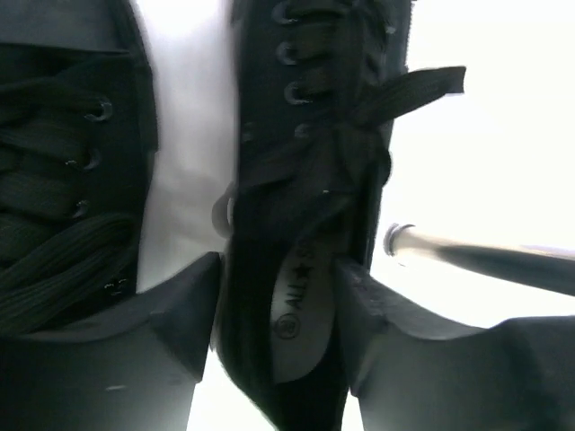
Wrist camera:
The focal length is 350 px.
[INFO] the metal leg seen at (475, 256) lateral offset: Right 91 millimetres
